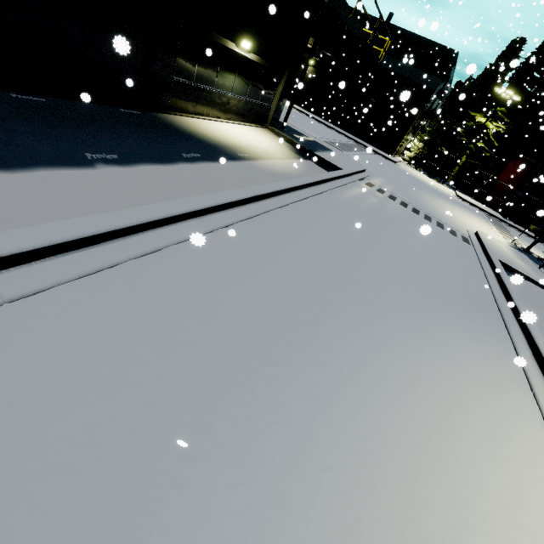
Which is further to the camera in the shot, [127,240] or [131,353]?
[127,240]

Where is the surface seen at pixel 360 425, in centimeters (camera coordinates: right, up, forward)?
(103, -178, 316)

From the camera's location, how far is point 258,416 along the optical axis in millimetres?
2760

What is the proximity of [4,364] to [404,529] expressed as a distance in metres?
3.80

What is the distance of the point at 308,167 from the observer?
13.2 m

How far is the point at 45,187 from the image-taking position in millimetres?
4445

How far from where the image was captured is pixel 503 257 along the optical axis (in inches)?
507

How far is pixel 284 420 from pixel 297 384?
47cm

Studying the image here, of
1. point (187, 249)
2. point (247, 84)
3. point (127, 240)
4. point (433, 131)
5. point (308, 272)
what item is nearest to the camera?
point (127, 240)

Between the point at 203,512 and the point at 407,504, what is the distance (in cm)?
203

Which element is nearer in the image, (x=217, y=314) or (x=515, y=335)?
(x=217, y=314)

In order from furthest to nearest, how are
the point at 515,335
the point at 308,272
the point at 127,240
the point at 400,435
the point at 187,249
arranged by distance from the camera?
the point at 515,335 → the point at 308,272 → the point at 187,249 → the point at 127,240 → the point at 400,435

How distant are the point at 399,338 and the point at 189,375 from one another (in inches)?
146

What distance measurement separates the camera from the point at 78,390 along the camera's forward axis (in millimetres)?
2338

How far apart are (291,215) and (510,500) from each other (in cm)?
623

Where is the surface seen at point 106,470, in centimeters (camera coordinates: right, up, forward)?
(-123, -148, 202)

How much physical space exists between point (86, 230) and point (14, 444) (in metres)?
2.32

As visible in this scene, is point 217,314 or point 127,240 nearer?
point 217,314

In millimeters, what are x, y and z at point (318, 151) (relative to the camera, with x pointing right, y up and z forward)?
(2563, 6654, 15047)

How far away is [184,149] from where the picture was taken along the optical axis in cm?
763

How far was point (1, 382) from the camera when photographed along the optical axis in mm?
2170

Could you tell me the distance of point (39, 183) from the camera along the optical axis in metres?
4.44

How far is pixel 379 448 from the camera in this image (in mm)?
3033
